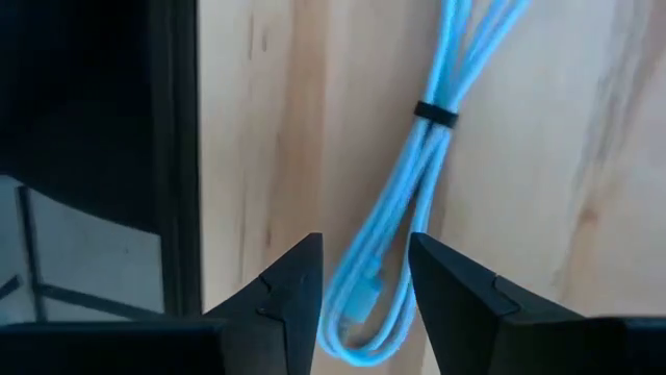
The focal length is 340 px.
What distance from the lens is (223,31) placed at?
0.396ft

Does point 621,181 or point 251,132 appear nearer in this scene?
point 621,181

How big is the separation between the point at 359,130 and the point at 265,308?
0.07 meters

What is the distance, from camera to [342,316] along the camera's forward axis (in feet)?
0.40

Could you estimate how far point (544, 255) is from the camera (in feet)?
0.35

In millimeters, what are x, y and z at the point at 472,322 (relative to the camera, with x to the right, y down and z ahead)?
(26, 27, 67)

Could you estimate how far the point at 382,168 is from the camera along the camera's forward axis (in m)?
0.11

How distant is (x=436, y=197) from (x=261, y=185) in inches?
2.52

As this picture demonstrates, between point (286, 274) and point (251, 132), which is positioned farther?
point (251, 132)

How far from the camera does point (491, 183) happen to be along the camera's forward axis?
0.347ft

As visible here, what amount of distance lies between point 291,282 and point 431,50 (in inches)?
3.14

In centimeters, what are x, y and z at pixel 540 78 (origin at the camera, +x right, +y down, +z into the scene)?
(5.8, -3.2, 9.7)

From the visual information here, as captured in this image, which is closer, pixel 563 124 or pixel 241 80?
pixel 563 124

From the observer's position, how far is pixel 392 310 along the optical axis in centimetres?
11.9

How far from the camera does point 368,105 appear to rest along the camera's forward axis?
112mm

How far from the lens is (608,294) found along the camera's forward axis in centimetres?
10.3

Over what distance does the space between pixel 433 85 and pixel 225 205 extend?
0.294 ft
